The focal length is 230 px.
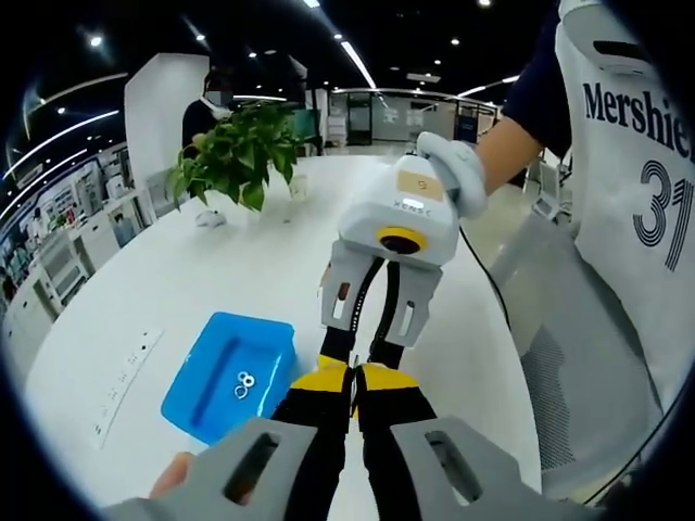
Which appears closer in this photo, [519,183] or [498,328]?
[498,328]

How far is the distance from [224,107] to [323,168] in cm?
81.0

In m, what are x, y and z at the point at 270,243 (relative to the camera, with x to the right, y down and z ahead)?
(-0.195, -0.048, 0.524)

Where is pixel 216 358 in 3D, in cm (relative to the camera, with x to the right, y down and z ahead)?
(-18.5, 12.9, 25.4)

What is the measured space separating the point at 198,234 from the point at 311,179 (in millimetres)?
590

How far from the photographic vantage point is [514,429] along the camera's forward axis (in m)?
0.17

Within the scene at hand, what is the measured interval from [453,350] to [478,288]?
156 mm

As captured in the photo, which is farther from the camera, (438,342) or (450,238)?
(438,342)

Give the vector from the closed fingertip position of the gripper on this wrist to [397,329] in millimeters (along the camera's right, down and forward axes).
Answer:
(28, -12, 41)

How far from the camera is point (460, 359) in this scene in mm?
264

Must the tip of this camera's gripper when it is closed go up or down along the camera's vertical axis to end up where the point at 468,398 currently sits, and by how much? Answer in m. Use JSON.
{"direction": "down", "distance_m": 0.103}

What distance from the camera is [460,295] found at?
1.200 ft

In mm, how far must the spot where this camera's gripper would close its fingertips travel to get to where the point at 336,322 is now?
50

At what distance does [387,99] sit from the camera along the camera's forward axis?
5.23 meters

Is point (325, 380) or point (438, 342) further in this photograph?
point (438, 342)

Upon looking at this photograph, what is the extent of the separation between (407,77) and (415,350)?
6.48 metres

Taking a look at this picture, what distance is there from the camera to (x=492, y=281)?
0.39 meters

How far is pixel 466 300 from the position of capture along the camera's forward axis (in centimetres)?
35.7

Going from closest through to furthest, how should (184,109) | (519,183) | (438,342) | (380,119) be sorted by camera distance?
(438,342) → (184,109) → (519,183) → (380,119)

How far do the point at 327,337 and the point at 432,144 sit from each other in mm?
148

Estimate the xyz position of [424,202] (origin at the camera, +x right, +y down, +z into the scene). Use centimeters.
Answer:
(3.6, -3.1, 11.0)

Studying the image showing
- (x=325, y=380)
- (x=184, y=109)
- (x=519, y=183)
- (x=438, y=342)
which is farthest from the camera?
(x=519, y=183)

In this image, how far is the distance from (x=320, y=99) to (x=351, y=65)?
166.9 centimetres

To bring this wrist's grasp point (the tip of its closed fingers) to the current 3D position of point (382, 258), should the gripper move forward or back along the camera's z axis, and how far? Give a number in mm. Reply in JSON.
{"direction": "forward", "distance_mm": 58}

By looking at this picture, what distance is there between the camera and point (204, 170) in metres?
0.45

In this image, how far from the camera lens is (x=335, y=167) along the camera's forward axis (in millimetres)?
1237

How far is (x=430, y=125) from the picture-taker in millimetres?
5360
